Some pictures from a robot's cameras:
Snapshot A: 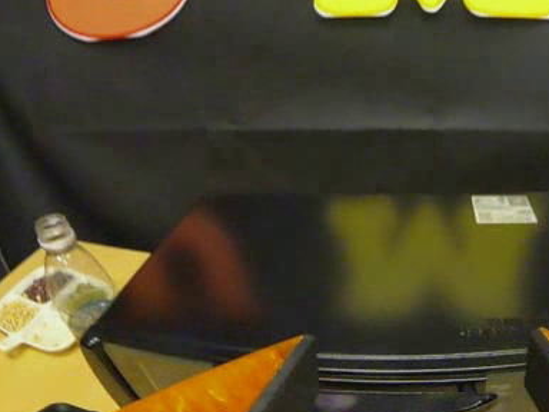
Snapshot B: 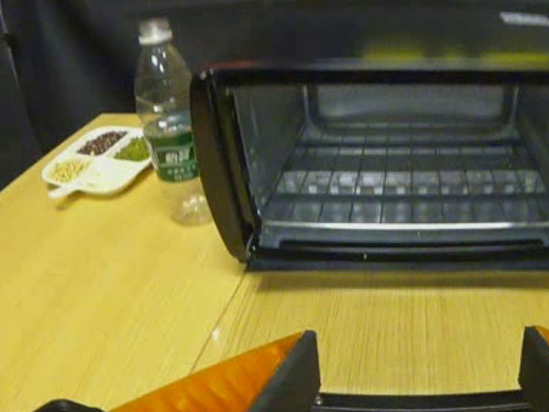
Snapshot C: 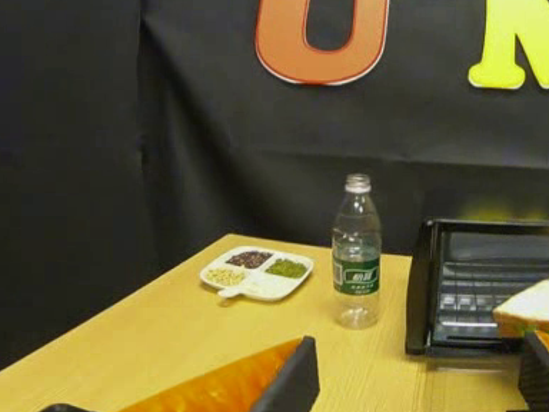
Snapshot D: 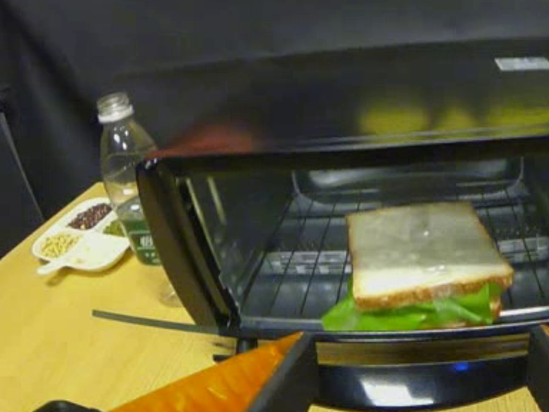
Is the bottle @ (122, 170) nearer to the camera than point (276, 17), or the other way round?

the bottle @ (122, 170)

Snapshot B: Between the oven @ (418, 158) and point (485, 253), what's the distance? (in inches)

6.0 in

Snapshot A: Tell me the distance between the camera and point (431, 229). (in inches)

11.6 in

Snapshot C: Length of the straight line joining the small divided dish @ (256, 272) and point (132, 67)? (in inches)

21.1 in

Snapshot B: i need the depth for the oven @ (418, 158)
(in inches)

17.2 in

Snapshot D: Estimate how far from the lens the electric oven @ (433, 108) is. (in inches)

10.0 in

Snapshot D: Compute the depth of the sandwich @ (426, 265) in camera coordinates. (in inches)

10.8 in

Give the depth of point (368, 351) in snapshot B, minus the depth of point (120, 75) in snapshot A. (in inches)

-13.1 in

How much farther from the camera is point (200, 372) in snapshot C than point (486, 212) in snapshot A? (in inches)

6.9 in

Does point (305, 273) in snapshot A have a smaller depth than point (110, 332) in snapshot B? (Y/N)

Y

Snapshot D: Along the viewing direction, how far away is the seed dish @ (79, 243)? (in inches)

21.6 in

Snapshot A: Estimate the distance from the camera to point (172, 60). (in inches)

24.3 in

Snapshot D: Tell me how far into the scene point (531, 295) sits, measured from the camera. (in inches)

10.8 in

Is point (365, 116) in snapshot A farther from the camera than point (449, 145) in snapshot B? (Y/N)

Y

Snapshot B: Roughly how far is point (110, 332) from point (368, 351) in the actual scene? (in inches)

8.3 in

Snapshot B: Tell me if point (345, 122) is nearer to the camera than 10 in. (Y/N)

N

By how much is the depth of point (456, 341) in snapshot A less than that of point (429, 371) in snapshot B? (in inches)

3.4 in

